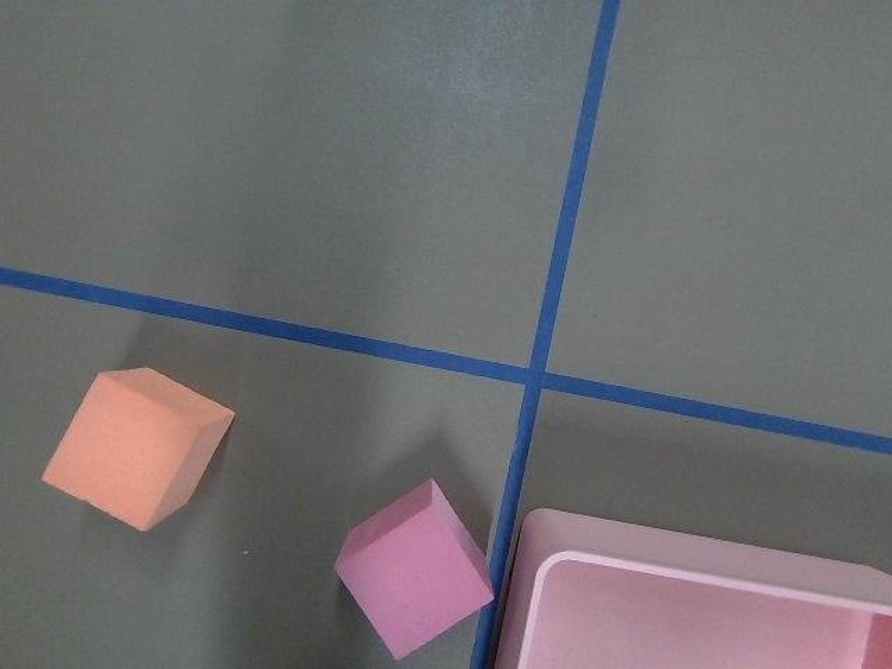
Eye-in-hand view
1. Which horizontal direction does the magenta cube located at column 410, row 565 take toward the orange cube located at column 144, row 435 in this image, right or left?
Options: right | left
left
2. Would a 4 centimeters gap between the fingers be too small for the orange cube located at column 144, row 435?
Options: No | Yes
Yes
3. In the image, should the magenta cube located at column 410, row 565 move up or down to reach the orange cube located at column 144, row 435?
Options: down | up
up
